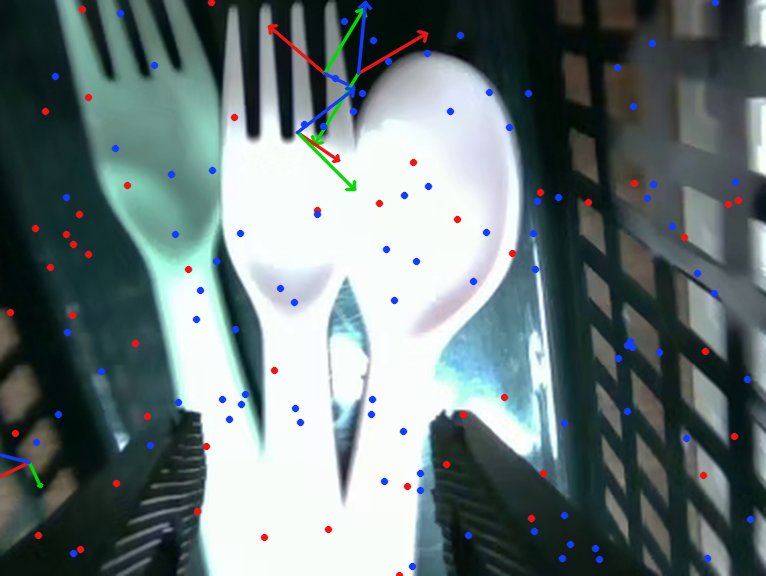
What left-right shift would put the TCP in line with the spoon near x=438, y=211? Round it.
Right 1 inch
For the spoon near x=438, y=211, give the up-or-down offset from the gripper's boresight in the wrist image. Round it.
Up 1 inch
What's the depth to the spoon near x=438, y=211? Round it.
4 inches
